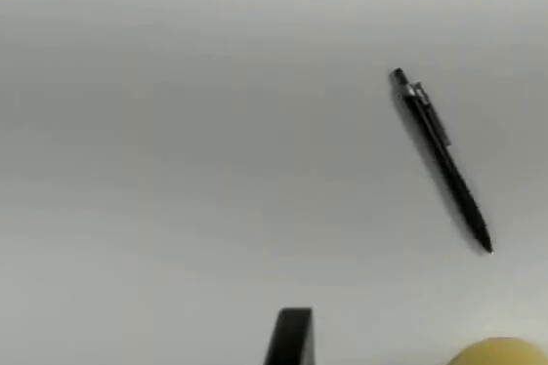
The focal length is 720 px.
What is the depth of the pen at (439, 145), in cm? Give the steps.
True span ≈ 13.4 cm
Edges: (401, 69), (492, 248)
Apparent span = √((492 − 401)² + (248 − 69)²) = 201 px
Depth = focal length × true span ÷ apparent span = 720 × 13.4 ÷ 201 = 48.0 cm
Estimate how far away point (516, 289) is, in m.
0.504
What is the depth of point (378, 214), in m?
0.482
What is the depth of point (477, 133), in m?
0.466
